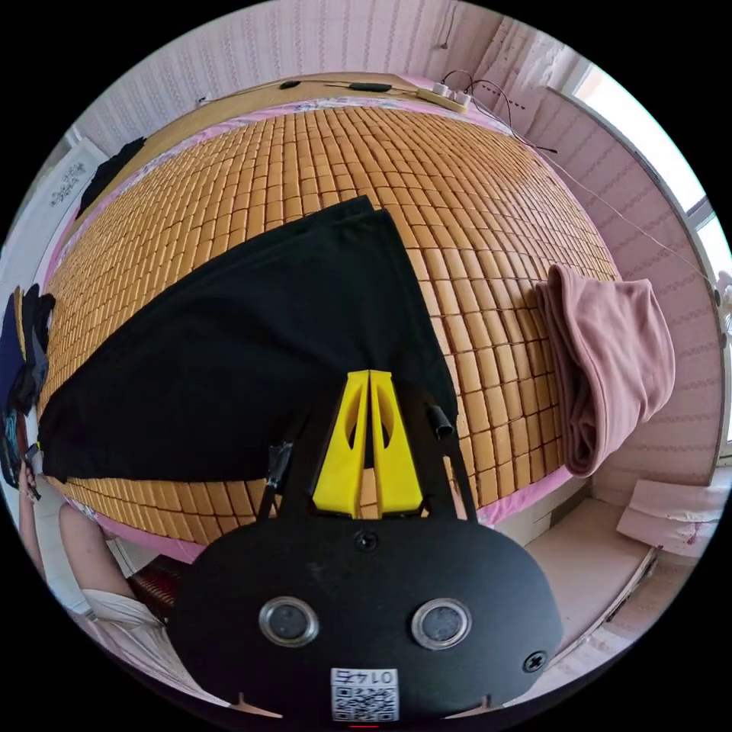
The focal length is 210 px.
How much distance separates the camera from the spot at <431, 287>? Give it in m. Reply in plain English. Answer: The distance from the camera to the spot at <431, 287> is 0.204 m.
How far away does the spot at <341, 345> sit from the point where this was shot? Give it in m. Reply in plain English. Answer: The estimated depth of the spot at <341, 345> from the camera is 0.183 m.
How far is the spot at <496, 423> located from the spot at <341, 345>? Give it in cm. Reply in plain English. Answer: distance from the spot at <496, 423> to the spot at <341, 345> is roughly 16.9 cm
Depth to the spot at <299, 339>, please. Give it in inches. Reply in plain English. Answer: From where the picture was taken, the spot at <299, 339> is about 7.0 in away.
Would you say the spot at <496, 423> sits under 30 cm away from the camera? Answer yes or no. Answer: Yes
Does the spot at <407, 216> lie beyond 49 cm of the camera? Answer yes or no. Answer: No
